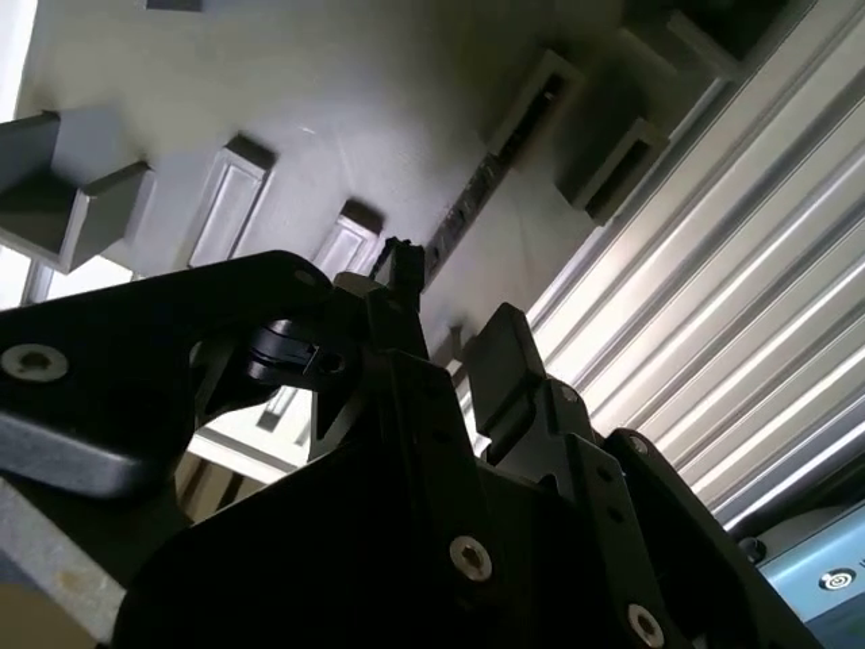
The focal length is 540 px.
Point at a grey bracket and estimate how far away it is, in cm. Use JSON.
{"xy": [235, 183], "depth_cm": 19.7}
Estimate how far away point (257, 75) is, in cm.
18.5
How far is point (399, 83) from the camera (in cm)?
18.6
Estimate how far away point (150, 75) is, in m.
0.185
